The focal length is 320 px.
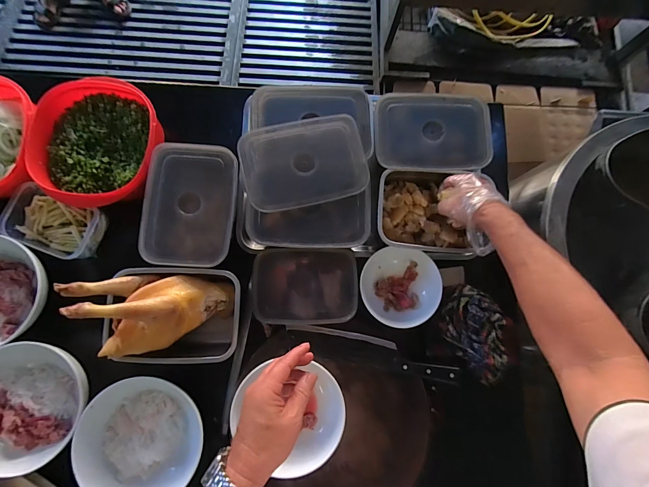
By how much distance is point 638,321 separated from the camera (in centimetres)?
53.0

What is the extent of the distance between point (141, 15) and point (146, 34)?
3.44 inches

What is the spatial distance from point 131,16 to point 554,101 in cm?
186.5

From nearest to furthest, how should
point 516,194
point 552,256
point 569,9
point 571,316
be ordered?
point 571,316
point 552,256
point 516,194
point 569,9

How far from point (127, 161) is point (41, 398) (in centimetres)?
42.6

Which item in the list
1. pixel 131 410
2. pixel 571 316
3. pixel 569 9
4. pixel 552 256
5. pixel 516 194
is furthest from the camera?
pixel 569 9

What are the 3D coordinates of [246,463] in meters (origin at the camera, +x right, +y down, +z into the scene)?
(-0.081, 0.229, 0.333)

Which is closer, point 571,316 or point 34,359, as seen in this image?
point 571,316

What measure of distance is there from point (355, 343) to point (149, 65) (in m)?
1.490

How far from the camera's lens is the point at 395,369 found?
564 mm

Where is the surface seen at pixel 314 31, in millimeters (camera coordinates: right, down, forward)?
(-48, -978, 1469)

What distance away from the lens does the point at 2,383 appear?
0.529m

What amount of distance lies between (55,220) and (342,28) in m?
1.424

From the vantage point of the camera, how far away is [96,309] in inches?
16.62

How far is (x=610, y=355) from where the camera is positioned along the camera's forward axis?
0.308 metres

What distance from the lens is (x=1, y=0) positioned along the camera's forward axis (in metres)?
1.352

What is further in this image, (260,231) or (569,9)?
(569,9)

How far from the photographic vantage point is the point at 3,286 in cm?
54.8

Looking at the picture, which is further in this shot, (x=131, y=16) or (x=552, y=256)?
(x=131, y=16)

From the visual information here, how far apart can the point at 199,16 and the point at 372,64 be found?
0.806 meters

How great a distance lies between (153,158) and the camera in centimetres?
55.2

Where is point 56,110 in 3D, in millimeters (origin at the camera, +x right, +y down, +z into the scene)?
(-486, -242, 577)

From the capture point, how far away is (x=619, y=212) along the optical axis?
0.582 m
